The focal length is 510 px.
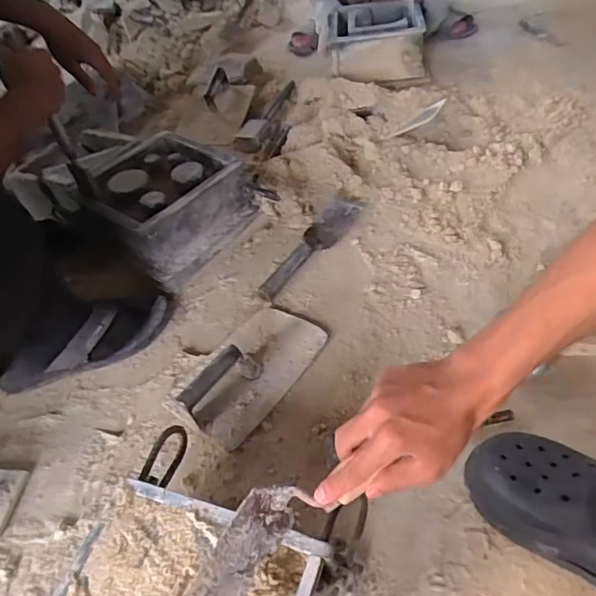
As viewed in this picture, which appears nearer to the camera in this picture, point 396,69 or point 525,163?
point 525,163

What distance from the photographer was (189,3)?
1627mm

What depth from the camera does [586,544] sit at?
0.476 meters

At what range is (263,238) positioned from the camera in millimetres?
963

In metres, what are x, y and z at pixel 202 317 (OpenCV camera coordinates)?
(-0.155, 0.032, 0.855)

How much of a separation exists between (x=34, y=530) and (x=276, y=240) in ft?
1.878

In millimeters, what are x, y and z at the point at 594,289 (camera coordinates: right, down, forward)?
(207, -6, 347)

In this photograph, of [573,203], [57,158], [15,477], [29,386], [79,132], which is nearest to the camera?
[15,477]

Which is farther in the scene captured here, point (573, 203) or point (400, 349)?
point (573, 203)

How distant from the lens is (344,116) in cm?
113.9

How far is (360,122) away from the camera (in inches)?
44.66

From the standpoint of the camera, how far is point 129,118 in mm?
1340

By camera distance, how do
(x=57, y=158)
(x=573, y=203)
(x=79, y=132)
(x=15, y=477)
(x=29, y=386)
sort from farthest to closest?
(x=79, y=132) → (x=57, y=158) → (x=573, y=203) → (x=29, y=386) → (x=15, y=477)

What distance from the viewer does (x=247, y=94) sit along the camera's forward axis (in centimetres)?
127.9

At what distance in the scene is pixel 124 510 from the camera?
521 millimetres

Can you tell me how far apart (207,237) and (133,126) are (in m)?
0.556

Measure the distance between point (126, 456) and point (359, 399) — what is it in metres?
0.324

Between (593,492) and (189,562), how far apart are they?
1.279 feet

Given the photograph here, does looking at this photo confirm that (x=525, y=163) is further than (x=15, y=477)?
Yes

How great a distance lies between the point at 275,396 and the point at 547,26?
4.678ft

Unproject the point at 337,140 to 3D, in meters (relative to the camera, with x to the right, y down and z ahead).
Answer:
(0.085, -0.339, 1.105)

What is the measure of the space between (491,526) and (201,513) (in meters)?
0.316

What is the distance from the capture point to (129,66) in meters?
1.497
